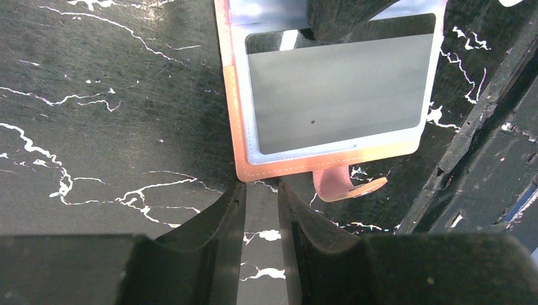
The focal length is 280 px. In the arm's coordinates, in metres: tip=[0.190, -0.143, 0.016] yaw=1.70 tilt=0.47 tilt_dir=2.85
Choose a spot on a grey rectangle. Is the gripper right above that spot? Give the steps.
Grey rectangle: pixel (335, 95)
Where the gripper would land: (258, 184)
Offset right in the image ≈ 0.036 m
Offset up in the image ≈ 0.050 m
Image right, in the arm's axes = (cos(yaw), sin(yaw)) = (cos(1.70), sin(1.70)) = (-0.129, 0.992)
Image up, in the arm's axes = (-sin(yaw), cos(yaw)) = (-0.992, -0.129)
Move = offset right × image right + offset up × image up = 0.036 × (-0.129, 0.992) + 0.050 × (-0.992, -0.129) = (-0.054, 0.029) m
New position = tip + move = (0.190, -0.143) + (-0.054, 0.029) = (0.136, -0.114) m
Distance to move = √((-0.054)² + 0.029²) = 0.061 m
Lined up (within 0.02 m)? 0.061 ≥ 0.02, so no
